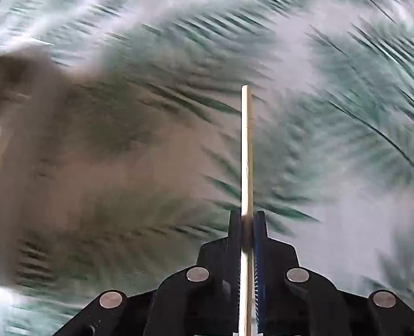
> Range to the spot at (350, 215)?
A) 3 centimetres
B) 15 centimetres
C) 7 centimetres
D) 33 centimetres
B)
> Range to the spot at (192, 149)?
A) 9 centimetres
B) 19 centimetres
B)
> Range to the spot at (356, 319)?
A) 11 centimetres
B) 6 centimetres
B)
